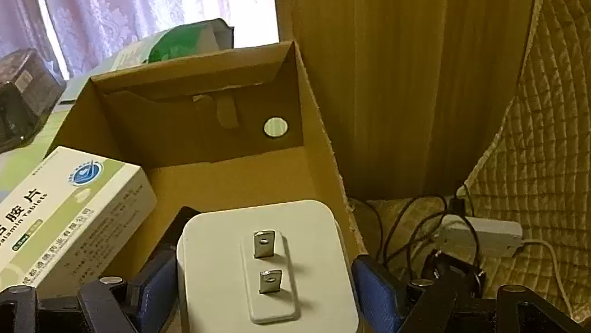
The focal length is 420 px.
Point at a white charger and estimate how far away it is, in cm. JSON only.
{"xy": [266, 293], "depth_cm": 11.5}
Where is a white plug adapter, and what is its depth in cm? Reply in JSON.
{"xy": [499, 238], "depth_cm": 64.5}
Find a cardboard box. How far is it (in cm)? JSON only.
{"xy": [58, 230], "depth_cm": 17.0}
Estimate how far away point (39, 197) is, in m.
0.19
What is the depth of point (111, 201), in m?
0.18
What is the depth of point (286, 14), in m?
0.65
